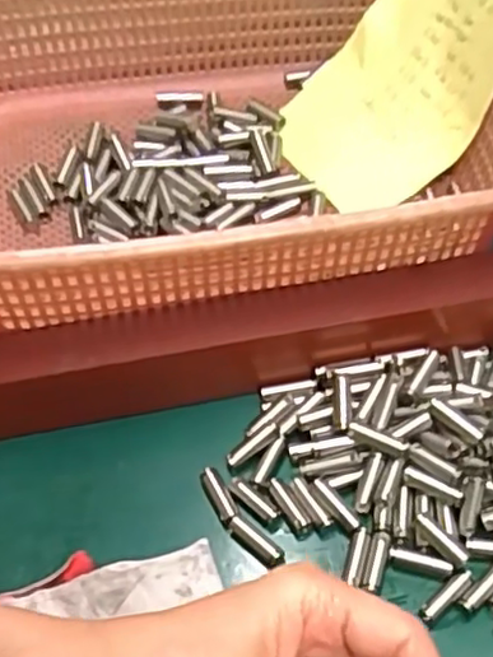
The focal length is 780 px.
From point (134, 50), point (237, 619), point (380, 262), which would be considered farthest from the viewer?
point (134, 50)

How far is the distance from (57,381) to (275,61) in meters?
0.26

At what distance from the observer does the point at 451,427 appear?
0.30m

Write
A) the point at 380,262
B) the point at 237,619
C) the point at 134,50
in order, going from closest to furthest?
the point at 237,619
the point at 380,262
the point at 134,50

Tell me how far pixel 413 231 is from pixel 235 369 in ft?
0.31

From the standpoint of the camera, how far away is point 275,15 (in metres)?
0.47

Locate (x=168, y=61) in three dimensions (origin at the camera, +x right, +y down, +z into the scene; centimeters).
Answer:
(-4.2, -14.3, 47.4)

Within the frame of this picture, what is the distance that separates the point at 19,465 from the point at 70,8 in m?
0.25

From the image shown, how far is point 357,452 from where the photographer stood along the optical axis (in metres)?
0.31

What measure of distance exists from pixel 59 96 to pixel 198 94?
0.08 m

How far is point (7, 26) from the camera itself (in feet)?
1.45

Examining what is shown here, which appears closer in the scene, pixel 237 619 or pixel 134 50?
pixel 237 619

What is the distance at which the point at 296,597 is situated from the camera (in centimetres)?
22.2

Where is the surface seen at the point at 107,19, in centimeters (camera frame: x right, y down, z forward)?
(-7.1, -15.6, 45.2)

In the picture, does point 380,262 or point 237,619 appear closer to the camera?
point 237,619

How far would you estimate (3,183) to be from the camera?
0.42 meters

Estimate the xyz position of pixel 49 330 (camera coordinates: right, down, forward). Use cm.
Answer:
(-8.0, 0.3, 33.2)

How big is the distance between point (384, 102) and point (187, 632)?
0.32m

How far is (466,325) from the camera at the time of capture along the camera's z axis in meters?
0.35

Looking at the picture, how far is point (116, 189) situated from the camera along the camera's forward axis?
41.4 centimetres

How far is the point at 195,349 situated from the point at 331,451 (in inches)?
2.71

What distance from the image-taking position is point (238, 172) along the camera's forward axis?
1.401 ft
